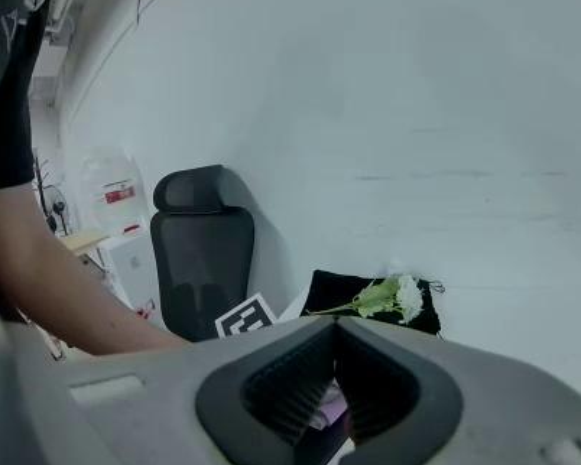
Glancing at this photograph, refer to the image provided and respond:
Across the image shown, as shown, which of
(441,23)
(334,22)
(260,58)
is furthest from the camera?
(260,58)

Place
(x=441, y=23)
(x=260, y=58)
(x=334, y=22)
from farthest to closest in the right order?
(x=260, y=58) > (x=334, y=22) > (x=441, y=23)

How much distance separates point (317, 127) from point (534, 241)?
634 millimetres

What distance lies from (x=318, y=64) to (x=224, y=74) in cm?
35.3

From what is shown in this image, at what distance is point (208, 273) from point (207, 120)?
523 mm

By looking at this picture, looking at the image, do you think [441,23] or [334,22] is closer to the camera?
[441,23]

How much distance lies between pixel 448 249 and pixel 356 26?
650 mm

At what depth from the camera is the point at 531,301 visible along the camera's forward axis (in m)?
0.340

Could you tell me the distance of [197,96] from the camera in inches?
28.64

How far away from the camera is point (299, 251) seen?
2.092 feet

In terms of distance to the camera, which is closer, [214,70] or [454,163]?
[454,163]

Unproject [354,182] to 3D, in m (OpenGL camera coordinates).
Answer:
(0.160, 0.126, -0.523)

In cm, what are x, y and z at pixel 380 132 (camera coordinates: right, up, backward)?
(21.3, 24.7, -46.6)

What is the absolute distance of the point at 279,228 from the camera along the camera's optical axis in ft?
2.146

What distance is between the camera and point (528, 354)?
1.118 ft

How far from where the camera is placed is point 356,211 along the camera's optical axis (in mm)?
537

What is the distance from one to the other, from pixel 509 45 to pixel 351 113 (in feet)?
1.456

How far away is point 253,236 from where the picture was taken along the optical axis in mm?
673

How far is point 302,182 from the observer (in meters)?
0.590

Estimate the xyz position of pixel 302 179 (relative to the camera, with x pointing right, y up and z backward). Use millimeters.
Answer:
(31, 144, -588)

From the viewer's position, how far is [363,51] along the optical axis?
1.433ft

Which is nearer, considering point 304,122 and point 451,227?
point 451,227

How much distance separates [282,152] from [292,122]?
0.296ft
